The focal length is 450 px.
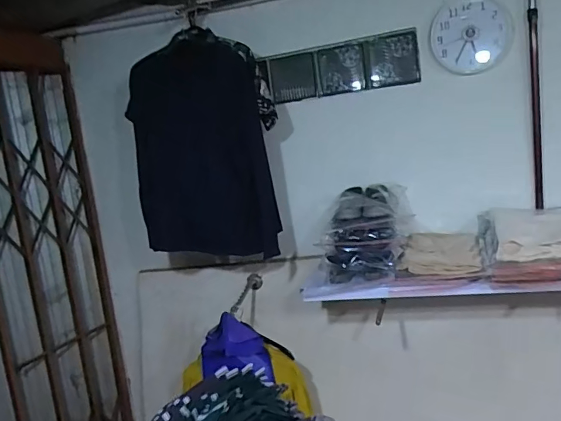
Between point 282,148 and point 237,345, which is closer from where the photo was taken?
point 237,345

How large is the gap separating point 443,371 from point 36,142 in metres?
1.870

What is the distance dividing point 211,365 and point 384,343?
2.044 ft

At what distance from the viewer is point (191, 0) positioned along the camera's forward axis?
5.477 feet

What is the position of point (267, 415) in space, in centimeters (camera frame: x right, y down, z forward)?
(-3.0, 50.2, 110.0)

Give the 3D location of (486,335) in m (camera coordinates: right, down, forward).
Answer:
(0.739, 0.448, 1.552)

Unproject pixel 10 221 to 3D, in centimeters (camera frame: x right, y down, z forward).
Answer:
(-106.4, 4.3, 184.7)

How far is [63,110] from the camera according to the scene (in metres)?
2.040

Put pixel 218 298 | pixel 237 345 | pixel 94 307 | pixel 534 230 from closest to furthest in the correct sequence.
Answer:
pixel 534 230 < pixel 237 345 < pixel 218 298 < pixel 94 307

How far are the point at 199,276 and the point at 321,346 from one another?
628 millimetres

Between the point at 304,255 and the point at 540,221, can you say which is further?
the point at 304,255

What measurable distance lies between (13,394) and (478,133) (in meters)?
2.041

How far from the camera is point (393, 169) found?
1.685 m

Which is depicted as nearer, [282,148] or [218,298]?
[282,148]

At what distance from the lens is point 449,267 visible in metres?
1.290

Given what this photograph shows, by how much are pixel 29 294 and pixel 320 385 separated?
1.255 m

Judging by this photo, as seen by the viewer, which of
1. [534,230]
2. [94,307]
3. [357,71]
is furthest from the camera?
[94,307]

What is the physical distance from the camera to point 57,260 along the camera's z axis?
200.6 cm

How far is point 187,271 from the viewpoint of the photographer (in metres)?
2.006

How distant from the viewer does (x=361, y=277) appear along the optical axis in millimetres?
1374

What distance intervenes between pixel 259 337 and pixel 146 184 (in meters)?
0.642

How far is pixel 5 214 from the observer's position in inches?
71.72

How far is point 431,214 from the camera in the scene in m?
1.685
